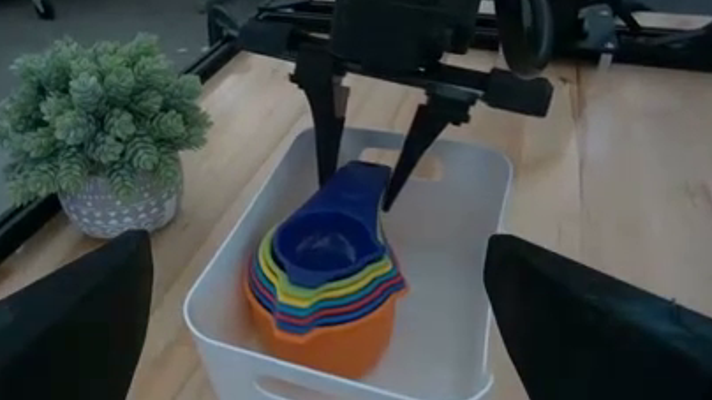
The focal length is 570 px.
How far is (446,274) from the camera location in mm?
386

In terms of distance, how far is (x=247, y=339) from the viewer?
30.8 cm

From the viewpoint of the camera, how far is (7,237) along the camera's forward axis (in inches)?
15.07

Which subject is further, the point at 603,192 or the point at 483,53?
the point at 483,53

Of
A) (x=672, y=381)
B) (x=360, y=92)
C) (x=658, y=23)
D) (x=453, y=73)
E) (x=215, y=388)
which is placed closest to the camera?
(x=672, y=381)

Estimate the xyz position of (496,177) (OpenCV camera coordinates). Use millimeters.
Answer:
(84, -15, 364)

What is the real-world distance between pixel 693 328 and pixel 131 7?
352.3cm

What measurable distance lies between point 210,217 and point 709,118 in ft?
1.52

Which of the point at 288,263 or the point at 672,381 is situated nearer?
the point at 672,381

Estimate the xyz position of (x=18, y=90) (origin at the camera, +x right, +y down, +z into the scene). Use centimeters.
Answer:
(-21.9, -7.1, 34.2)

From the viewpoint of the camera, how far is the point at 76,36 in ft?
9.15

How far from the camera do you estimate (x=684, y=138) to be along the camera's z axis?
533 millimetres

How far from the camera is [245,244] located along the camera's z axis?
1.016 feet

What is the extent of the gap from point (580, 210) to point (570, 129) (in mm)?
121

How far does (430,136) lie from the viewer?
318mm

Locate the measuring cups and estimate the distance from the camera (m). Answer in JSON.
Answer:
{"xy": [319, 282], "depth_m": 0.277}

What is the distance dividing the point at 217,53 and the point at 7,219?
324mm

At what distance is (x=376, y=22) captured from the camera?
0.28 m
